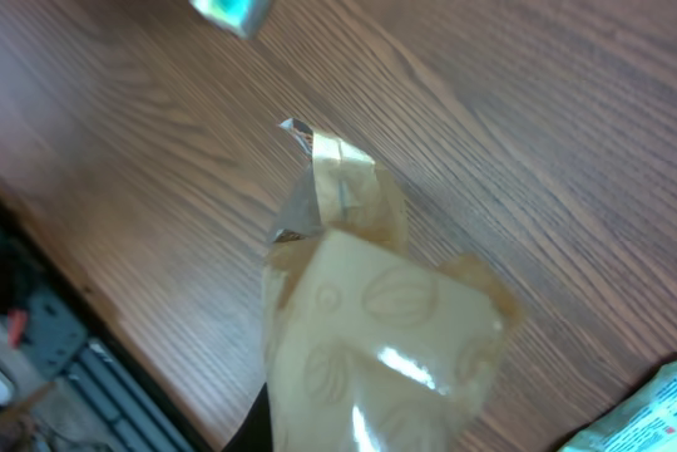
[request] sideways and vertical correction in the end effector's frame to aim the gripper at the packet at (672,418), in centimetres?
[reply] right: 23 and down: 16
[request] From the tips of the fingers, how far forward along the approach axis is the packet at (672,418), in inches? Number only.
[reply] 5
